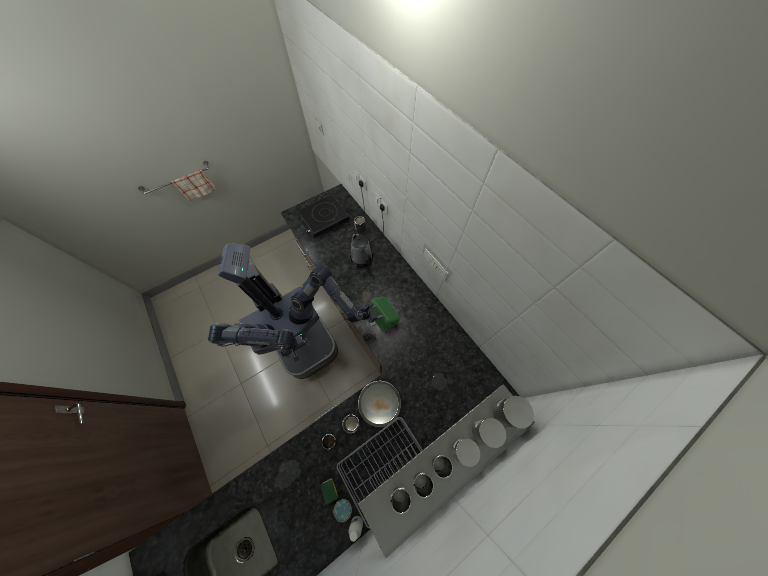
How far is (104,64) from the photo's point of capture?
1.550 m

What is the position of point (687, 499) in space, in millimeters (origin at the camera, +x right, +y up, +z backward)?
(497, -346, -448)

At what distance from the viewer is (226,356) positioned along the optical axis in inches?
103.66

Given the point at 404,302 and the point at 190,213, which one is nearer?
the point at 404,302

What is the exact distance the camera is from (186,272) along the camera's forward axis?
9.615 feet

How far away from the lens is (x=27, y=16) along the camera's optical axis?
1.306 meters

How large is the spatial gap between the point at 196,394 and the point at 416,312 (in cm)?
215.4

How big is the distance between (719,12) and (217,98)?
247.8cm

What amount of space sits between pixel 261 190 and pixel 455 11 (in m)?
2.385

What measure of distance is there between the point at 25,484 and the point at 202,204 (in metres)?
2.069

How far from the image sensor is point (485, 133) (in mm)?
939

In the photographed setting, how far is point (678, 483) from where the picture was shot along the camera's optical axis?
1.589 feet

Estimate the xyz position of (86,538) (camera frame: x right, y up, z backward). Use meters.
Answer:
(-1.360, -1.146, -1.253)

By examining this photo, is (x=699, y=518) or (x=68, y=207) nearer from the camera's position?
(x=699, y=518)

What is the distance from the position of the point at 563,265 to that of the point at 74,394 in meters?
2.553

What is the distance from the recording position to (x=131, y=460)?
65.95 inches

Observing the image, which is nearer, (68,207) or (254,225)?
(68,207)

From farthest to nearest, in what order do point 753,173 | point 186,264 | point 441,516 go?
1. point 186,264
2. point 441,516
3. point 753,173

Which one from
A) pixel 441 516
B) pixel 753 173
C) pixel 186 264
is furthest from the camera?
pixel 186 264

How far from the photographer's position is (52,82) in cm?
149.3

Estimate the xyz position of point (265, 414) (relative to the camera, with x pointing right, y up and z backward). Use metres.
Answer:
(-1.042, -1.112, -2.408)

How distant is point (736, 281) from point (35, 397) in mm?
2713

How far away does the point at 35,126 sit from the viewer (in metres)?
1.576
